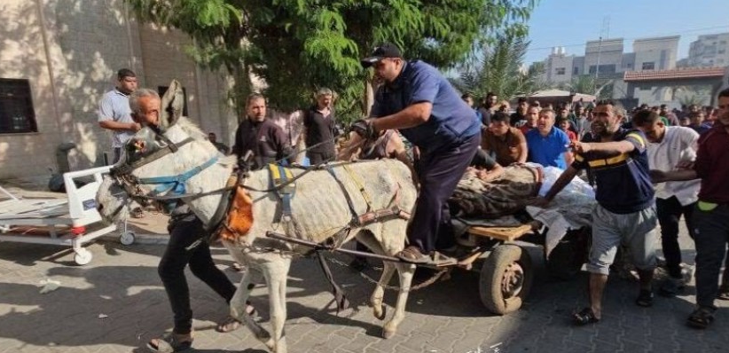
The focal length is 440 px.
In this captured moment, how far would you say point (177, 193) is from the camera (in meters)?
2.78

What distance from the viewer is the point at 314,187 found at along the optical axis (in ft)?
10.6

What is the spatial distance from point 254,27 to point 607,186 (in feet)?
21.9

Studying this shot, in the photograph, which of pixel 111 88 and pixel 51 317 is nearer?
pixel 51 317

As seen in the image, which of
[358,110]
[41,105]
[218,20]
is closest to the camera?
[218,20]

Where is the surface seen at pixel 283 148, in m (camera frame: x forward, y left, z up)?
(5.24, 0.97, 0.33)

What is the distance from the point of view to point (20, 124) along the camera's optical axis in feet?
37.6

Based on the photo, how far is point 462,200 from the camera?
4.18 metres

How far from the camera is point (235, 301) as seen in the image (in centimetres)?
328

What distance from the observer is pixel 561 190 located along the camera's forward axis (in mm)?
4421

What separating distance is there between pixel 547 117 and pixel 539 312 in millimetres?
2574

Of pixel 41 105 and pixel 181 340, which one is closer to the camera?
pixel 181 340

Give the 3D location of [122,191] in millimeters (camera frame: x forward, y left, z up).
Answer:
(2803, 1562, -95)

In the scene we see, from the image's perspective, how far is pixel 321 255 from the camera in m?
3.50

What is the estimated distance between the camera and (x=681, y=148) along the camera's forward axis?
466 cm

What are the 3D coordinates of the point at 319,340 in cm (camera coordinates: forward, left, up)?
(369, 38, -139)

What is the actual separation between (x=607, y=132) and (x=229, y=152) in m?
3.26

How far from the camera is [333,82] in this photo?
8361mm

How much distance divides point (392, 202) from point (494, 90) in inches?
521

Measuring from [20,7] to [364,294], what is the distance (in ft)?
39.9

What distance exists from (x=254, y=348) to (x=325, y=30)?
5094 millimetres

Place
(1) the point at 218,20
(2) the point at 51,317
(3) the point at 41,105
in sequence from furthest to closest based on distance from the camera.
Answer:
(3) the point at 41,105, (1) the point at 218,20, (2) the point at 51,317

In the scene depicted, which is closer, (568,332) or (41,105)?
(568,332)
